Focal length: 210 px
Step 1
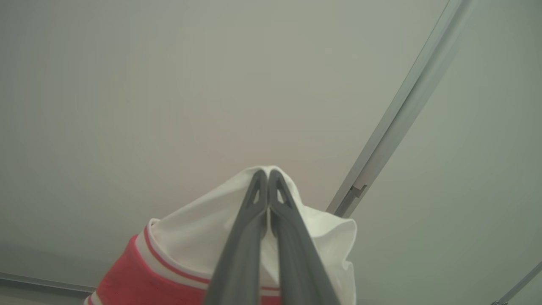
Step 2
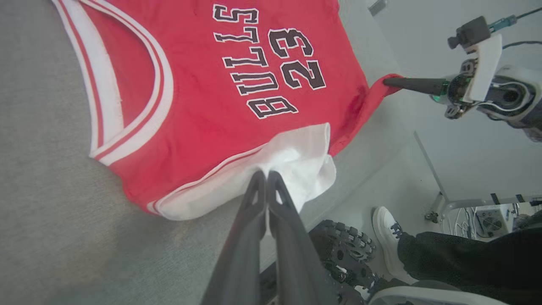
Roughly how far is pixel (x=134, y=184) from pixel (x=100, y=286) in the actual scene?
7.4 centimetres
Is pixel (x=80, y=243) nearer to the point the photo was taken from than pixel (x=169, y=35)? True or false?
true
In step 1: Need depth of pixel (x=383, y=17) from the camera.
32.0 centimetres
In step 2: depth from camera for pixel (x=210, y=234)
19.8 centimetres
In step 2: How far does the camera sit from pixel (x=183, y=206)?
16.0 centimetres
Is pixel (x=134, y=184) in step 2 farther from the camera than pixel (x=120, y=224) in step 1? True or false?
false
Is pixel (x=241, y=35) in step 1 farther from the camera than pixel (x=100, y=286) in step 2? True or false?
true
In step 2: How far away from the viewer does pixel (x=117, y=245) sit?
15.2 centimetres
